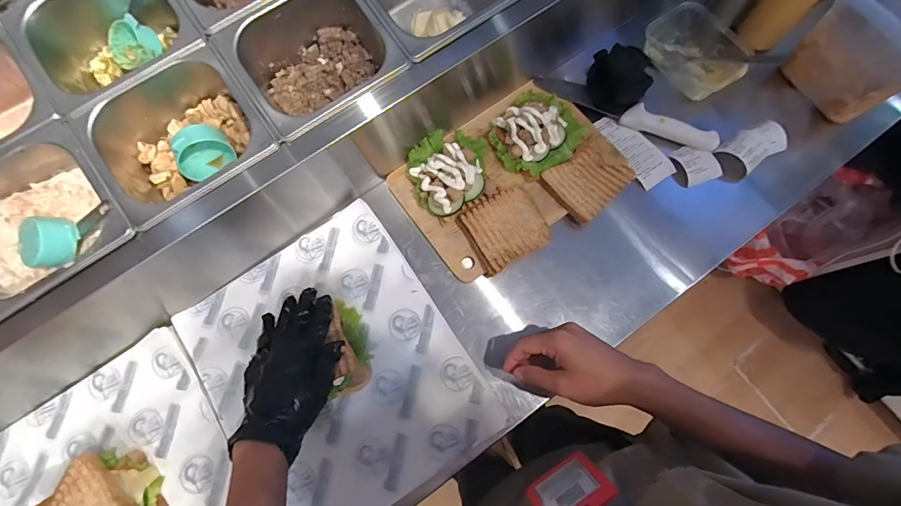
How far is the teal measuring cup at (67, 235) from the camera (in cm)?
44.2
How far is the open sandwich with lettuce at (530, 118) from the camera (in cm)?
57.3
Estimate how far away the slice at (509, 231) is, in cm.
55.2
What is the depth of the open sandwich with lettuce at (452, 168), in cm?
56.2
